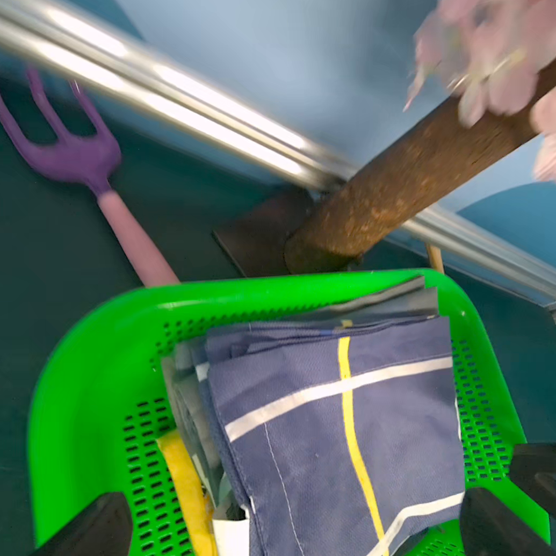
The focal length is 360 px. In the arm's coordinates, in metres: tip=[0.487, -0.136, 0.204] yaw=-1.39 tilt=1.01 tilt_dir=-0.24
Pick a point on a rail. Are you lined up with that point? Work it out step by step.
Rail: at (178, 92)
Going straight down, the gripper lands at: (144, 455)
Offset right in the image ≈ -0.027 m, after correcting for the viewing angle (in raw pixels, the point is right of the landing spot)
Offset up in the image ≈ 0.234 m
Image right, in the arm's axes = (cos(yaw), sin(yaw)) = (cos(-1.39), sin(-1.39)) = (0.180, -0.984)
Image up, in the arm's axes = (-sin(yaw), cos(yaw)) = (0.984, 0.180)
Move = offset right * image right + offset up * image up = -0.027 * (0.180, -0.984) + 0.234 * (0.984, 0.180) = (0.225, 0.069) m
Target = tip + move = (0.487, -0.136) + (0.225, 0.069) = (0.712, -0.067) m
Length of the move = sqrt(0.225^2 + 0.069^2) = 0.235 m
Lined up (within 0.02 m)? 0.235 >= 0.02, so no
